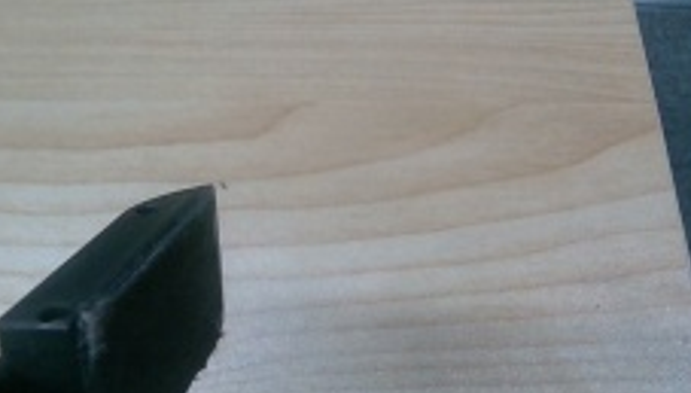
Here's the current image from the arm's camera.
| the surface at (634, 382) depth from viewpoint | 12 centimeters. |
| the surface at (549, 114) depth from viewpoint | 17 centimeters. |
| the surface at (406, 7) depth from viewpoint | 20 centimeters. |
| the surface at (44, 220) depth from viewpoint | 17 centimeters. |
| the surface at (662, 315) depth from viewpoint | 13 centimeters. |
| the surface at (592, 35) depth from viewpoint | 18 centimeters. |
